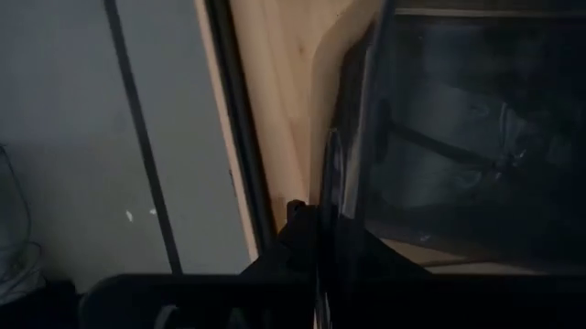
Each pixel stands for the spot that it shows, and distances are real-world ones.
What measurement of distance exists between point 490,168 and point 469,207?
0.108 feet

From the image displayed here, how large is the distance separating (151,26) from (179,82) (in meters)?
0.275

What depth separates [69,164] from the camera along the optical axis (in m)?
1.537

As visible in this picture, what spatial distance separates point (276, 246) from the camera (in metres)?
0.070

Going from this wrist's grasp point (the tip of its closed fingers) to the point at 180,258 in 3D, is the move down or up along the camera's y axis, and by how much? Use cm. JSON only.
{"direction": "down", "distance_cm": 42.8}

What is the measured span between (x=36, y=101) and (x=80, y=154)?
391mm

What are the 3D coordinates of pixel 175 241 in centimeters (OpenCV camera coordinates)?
(-58.9, 36.5, 145.2)

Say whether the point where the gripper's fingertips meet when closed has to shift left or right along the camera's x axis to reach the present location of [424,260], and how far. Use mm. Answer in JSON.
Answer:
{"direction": "right", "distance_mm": 87}

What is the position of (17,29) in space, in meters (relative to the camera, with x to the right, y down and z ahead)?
(-1.432, -0.713, 1.520)

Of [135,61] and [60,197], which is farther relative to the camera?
[60,197]

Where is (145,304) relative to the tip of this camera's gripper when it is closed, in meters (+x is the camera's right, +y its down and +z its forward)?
(-0.027, -0.003, -0.076)

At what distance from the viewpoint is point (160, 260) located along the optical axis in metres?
1.459

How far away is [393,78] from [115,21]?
154.4cm

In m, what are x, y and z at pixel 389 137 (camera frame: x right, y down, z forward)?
(0.069, -0.022, 0.218)

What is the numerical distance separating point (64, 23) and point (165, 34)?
1.925 feet

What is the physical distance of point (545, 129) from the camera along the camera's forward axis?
0.213 m

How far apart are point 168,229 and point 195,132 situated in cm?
51.8

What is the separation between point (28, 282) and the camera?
1.758 metres

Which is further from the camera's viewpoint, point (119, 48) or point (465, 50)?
point (119, 48)

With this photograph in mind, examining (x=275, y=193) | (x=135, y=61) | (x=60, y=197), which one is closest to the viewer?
(x=275, y=193)

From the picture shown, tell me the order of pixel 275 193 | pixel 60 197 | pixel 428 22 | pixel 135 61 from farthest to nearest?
pixel 60 197
pixel 135 61
pixel 275 193
pixel 428 22

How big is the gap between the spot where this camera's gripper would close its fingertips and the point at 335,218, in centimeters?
2.2

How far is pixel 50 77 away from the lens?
59.03 inches

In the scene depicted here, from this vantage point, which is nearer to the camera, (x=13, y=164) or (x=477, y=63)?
(x=477, y=63)

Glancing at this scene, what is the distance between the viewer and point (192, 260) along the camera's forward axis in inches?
56.42

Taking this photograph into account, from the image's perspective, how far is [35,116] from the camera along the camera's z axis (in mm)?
1566

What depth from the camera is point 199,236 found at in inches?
54.95
